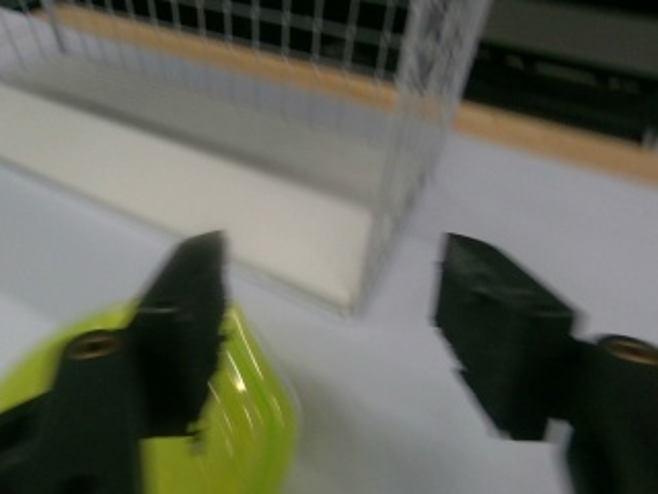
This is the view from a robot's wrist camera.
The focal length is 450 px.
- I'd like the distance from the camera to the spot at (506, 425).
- 7.7 cm
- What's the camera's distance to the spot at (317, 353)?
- 24.1 cm
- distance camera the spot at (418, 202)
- 33.5 cm
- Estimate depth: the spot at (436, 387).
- 23.3 cm
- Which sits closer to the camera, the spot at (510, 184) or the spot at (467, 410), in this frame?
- the spot at (467, 410)
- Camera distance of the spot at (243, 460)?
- 19.7 cm
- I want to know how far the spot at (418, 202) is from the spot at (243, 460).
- 21.5 cm
